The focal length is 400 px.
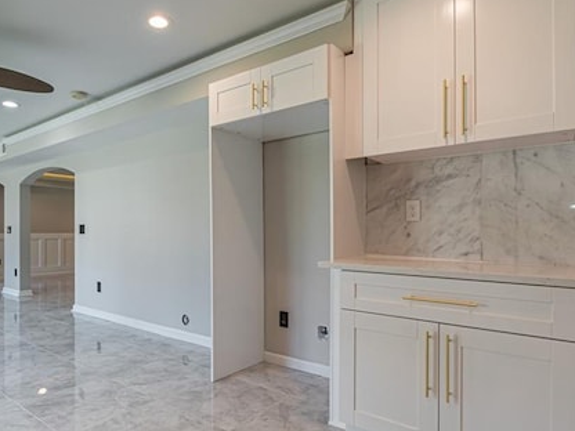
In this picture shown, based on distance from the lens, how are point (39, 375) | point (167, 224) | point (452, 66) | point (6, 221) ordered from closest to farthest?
point (452, 66)
point (39, 375)
point (167, 224)
point (6, 221)

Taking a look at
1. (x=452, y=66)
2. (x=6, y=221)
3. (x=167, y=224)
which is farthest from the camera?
(x=6, y=221)

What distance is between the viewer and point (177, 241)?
4.05 meters

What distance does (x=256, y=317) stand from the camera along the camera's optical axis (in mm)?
3314

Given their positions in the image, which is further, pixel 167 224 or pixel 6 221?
pixel 6 221

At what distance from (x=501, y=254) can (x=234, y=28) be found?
6.96 feet

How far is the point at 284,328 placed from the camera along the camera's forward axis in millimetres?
3323

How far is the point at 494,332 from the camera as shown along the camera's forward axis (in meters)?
1.81

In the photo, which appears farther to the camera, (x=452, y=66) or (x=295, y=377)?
(x=295, y=377)

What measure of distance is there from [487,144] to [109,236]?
4176 millimetres

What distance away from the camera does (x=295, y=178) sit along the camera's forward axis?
328 cm

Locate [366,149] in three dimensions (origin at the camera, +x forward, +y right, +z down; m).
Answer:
(2.38, 0.44, -0.37)

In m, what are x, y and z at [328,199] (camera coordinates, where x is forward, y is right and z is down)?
(3.10, 0.29, -0.12)

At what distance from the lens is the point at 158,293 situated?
4.23 m

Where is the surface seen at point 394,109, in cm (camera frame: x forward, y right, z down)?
(229, 56, -57)

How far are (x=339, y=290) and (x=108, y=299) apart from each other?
3656mm

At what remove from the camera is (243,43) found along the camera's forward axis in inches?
112

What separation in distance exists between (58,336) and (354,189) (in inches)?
138

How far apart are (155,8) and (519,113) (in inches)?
81.1

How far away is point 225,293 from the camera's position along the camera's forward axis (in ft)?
9.81

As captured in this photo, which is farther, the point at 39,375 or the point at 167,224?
the point at 167,224

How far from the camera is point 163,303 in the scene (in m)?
4.19

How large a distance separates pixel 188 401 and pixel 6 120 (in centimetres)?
413
